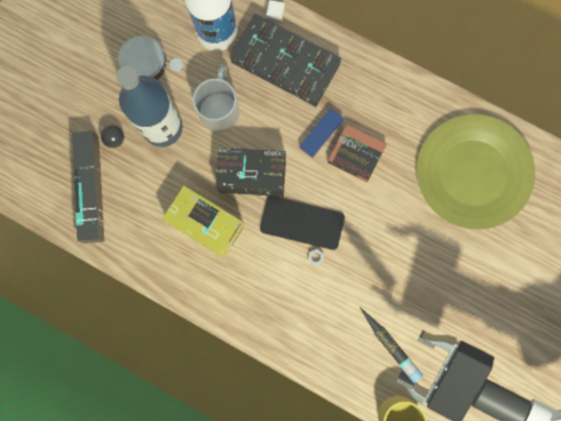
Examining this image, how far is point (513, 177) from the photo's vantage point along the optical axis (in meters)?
1.38

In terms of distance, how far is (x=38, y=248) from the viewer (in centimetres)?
203.5

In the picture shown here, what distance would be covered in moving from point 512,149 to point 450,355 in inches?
18.10

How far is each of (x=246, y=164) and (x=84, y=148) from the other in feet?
0.96

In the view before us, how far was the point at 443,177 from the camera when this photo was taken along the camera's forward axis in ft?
4.54

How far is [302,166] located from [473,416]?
52.5cm

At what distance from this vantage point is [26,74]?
1429 millimetres

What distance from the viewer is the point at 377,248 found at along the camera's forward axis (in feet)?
4.50

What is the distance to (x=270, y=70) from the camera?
1382mm

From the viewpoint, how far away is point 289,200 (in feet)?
4.52

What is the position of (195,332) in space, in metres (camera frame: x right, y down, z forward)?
(-0.221, 0.316, 1.997)

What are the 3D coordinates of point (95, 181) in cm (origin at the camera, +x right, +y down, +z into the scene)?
(-32.6, -5.1, 135.4)

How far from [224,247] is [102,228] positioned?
0.778 feet

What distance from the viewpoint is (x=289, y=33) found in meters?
1.39

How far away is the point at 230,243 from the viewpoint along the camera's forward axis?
52.53 inches

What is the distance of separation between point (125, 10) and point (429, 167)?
63.4cm

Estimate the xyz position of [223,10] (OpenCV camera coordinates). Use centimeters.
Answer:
(-9.3, -32.9, 127.0)
